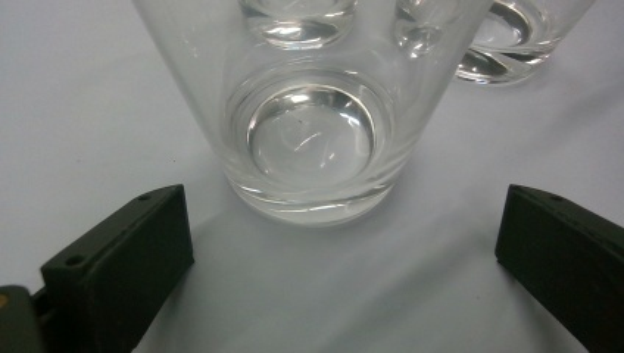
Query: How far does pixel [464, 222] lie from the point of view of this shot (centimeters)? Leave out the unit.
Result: 10.3
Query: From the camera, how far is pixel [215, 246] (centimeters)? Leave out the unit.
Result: 9.8
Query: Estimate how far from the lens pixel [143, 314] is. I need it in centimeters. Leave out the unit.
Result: 6.7
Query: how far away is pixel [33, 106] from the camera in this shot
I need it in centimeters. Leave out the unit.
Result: 12.8
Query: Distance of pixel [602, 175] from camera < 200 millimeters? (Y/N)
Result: Y
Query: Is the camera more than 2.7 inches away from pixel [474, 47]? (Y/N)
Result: Y
